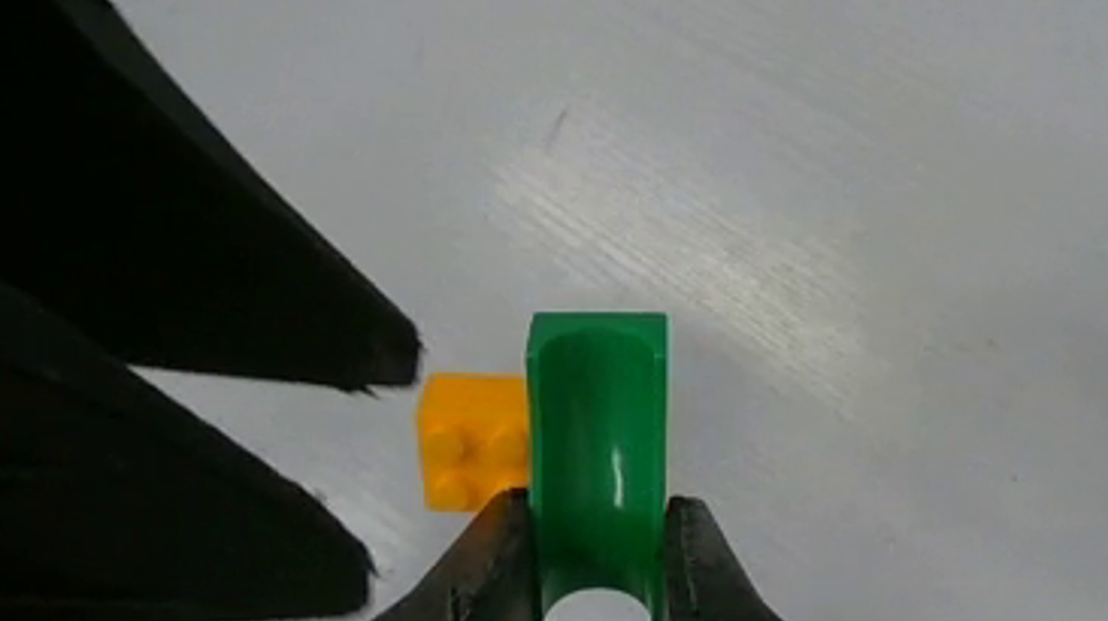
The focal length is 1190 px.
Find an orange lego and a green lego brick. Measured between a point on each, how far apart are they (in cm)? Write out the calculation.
Orange lego: pixel (473, 416), depth ≈ 15.0 cm
Green lego brick: pixel (594, 368), depth ≈ 13.4 cm
Offset in the image plane ≈ 1.7 cm
Depth offset = 15.0 − 13.4 = 1.6 cm
Total distance = √(offset in the image plane² + depth offset²) = √(1.7² + 1.6²) = 2.3 cm
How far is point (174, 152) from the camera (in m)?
0.184
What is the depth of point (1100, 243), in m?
0.380
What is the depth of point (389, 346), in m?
0.206
